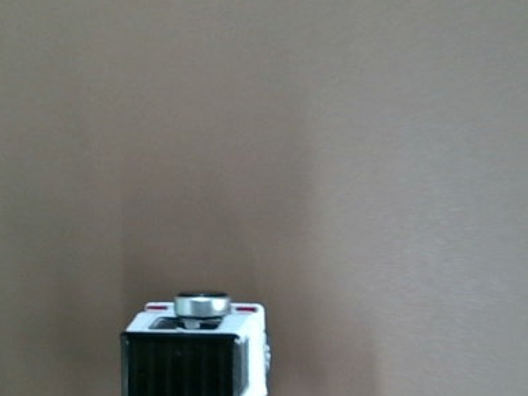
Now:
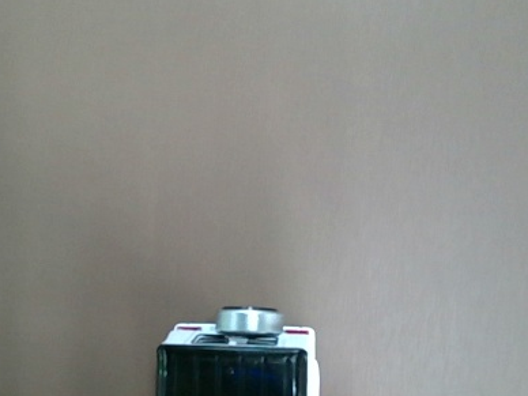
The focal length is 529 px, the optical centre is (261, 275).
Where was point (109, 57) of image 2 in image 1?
[83, 38]
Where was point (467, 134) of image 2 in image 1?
[403, 79]
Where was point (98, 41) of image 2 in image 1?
[72, 23]
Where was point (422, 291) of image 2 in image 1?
[368, 224]
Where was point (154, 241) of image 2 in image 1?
[139, 199]
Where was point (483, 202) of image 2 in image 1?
[419, 140]
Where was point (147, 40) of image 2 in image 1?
[114, 17]
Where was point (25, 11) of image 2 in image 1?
[5, 1]
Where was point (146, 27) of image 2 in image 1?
[112, 6]
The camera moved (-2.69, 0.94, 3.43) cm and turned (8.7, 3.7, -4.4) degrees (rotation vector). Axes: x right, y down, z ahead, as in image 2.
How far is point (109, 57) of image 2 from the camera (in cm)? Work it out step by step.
In image 1: (83, 38)
Lens distortion: small
Corrected for the turn = (83, 38) rotated by (-8.7, -3.7, 4.4) degrees = (71, 111)
Shift in y = 111 - 57 = 54 px
Pixels from centre = 111 - 275 = -164 px
Depth = (focal length × move down - pixels from centre × move ahead) / shift = (529 × 0.94 - (-164) × 3.43) / 54 = (497.26 - (-562.52)) / 54 = 1059.78 / 54 = 19.6 cm
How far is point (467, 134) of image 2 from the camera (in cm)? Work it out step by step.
In image 1: (403, 79)
Lens distortion: small
Corrected for the turn = (403, 79) rotated by (-8.7, -3.7, 4.4) degrees = (373, 178)
Shift in x = 373 - 467 = -94 px
Pixels from centre = 373 - 261 = 112 px
Depth = (focal length × move right - pixels from centre × move ahead) / shift = (529 × (-2.69) - 112 × 3.43) / (-94) = (-1423.01 - 384.16) / (-94) = -1807.17 / (-94) = 19.2 cm
